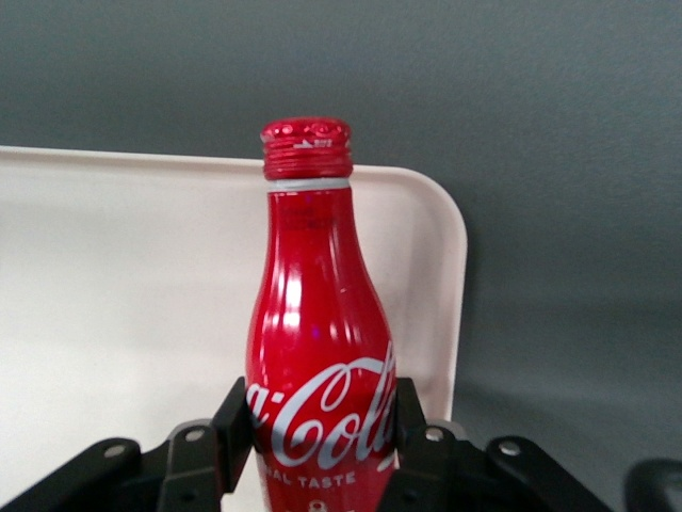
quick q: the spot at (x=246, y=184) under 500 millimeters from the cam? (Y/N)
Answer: Y.
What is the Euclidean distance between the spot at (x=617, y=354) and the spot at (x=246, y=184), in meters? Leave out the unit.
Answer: 0.20
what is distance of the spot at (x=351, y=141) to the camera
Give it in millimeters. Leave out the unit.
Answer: 209
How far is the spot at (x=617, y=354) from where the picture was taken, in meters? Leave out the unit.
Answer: 0.19
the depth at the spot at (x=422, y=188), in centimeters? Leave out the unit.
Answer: 20
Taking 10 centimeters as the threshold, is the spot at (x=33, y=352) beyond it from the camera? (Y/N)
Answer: Y.
